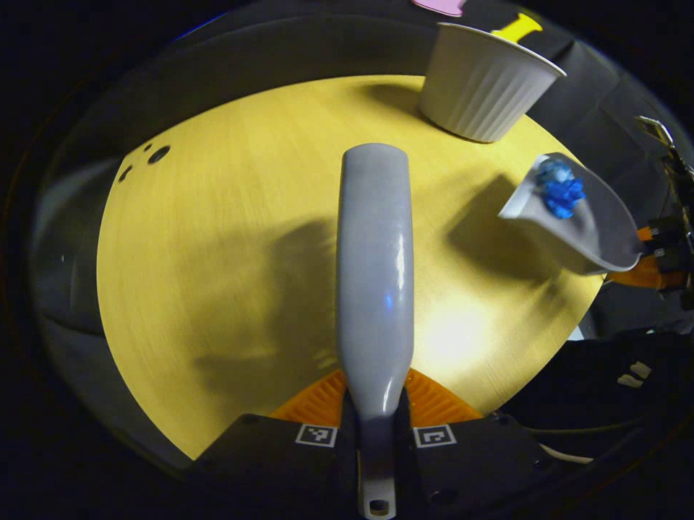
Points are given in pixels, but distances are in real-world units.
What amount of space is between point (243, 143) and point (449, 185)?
0.279 metres

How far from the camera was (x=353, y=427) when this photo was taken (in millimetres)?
74

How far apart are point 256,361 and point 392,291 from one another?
0.161 meters

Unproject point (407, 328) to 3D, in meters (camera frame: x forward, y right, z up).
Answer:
(0.097, 0.026, -0.035)

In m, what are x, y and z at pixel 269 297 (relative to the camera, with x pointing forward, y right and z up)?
(0.203, -0.073, -0.039)

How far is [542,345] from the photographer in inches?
6.85

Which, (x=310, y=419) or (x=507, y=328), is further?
(x=507, y=328)

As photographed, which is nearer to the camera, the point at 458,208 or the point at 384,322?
the point at 384,322

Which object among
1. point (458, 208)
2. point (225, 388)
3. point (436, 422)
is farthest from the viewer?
point (458, 208)

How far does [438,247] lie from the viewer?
0.214 m

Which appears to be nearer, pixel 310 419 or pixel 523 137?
pixel 310 419

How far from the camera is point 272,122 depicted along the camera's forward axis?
274 mm

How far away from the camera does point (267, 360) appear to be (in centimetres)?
18.3

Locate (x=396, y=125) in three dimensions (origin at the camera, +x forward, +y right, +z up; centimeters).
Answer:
(27.7, 6.4, 22.3)

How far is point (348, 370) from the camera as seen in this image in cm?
9.4

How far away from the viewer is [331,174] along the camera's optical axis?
243 millimetres

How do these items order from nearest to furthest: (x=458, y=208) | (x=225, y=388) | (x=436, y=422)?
(x=436, y=422), (x=225, y=388), (x=458, y=208)

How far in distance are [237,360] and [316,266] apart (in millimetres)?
129

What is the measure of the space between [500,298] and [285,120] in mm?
383

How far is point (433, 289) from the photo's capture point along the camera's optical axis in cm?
20.0

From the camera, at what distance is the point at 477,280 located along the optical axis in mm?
202

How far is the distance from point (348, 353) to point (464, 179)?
0.873 ft

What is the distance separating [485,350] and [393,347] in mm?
153
